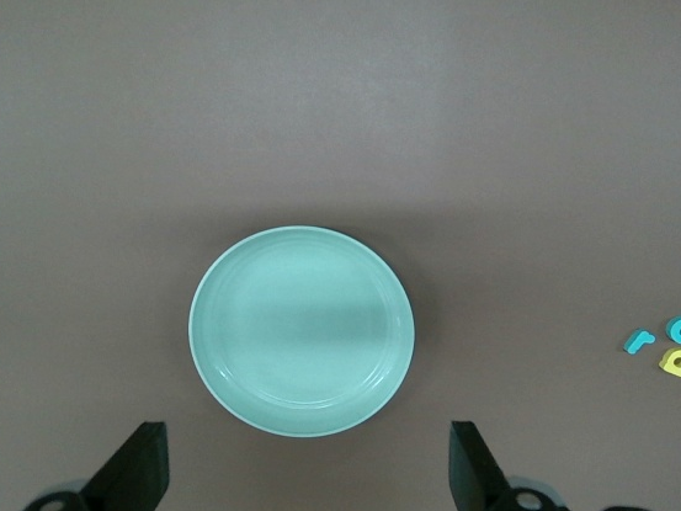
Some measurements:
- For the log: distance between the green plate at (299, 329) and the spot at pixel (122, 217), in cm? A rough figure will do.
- 19 cm
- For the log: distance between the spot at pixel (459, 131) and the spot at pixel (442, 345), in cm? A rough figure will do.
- 19 cm
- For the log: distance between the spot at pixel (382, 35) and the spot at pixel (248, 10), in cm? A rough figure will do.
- 11 cm
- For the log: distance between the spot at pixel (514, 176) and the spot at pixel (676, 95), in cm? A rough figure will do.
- 15 cm
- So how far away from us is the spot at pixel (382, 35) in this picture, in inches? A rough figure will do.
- 15 in
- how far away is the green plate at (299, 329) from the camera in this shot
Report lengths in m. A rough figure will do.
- 0.44 m
